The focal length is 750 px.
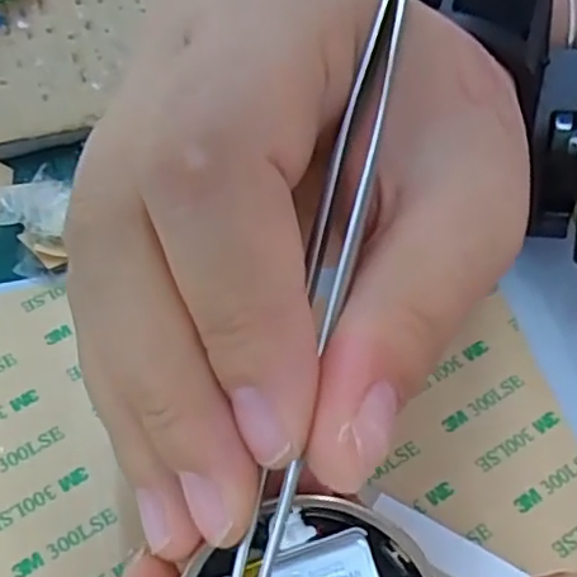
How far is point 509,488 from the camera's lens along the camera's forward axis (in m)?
0.183

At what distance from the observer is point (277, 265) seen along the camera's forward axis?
10.0 centimetres

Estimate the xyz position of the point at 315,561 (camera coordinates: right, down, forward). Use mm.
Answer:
(4, 45, 119)

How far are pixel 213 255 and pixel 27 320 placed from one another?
0.400 feet

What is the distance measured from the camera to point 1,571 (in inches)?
6.41

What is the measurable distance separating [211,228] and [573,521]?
0.425ft

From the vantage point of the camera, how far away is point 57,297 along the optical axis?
207 millimetres

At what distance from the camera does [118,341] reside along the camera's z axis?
0.106 metres

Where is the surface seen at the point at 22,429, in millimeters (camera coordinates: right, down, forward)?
(-68, 36, 183)

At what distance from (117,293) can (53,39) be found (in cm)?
17.6

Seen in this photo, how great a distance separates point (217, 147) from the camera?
0.096 metres

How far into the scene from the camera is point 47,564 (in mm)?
164

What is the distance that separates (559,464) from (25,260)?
0.504 ft

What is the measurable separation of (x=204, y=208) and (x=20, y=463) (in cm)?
11.2

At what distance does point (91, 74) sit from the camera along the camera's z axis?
0.805 ft

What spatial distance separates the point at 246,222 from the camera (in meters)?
0.098

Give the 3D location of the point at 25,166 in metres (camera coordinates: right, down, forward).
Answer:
(-0.082, -0.037, 0.234)
